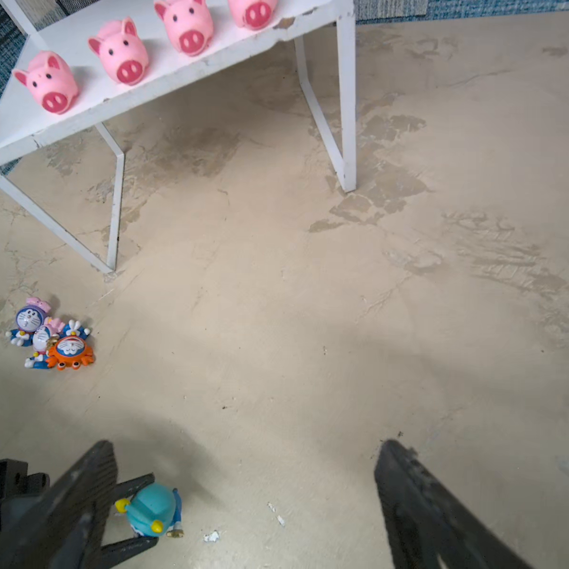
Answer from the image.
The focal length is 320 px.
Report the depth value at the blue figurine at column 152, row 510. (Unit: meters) roughly 0.193 m
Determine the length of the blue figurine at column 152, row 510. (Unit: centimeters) roughly 3.6 cm
